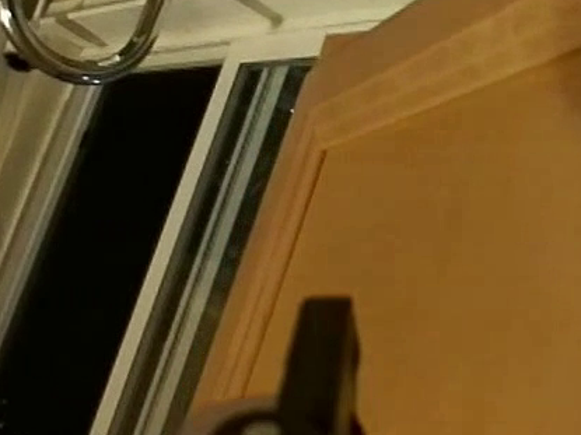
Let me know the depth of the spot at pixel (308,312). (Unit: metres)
0.15 meters
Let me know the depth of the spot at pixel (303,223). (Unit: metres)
0.53 meters
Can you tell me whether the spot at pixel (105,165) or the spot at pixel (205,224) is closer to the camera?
The spot at pixel (205,224)
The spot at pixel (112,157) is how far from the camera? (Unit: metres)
1.76 meters
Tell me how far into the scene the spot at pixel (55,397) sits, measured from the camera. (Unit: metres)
1.60 meters
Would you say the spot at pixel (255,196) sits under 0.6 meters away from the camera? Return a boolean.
False
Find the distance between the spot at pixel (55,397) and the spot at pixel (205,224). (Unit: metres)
0.38 meters
